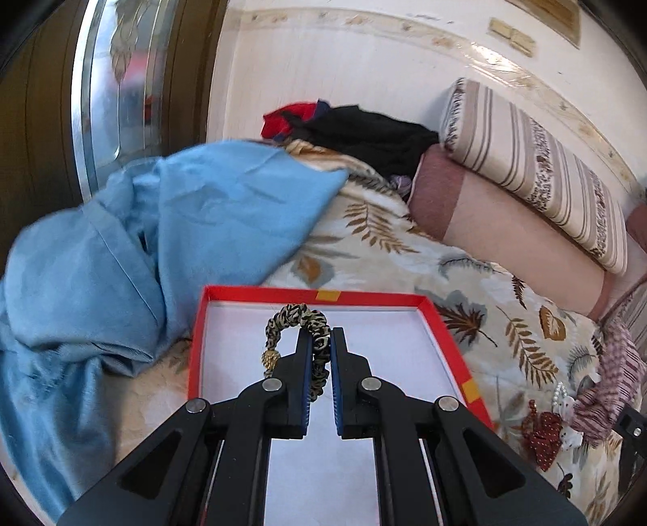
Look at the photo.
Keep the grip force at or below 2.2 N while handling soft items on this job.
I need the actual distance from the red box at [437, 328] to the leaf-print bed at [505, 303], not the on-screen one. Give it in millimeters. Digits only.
246
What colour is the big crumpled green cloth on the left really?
Blue
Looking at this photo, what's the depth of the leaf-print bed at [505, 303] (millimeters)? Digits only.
389
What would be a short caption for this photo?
Robot gripper over a cluttered bed
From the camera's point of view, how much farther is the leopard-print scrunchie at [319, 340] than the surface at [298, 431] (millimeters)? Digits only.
50
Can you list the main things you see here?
Bed, pillows, clothes, blue fabric, red-edged tray, scrunchies
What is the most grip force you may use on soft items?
I may use at most 2.2 N of grip force.
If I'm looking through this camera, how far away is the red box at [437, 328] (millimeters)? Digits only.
276
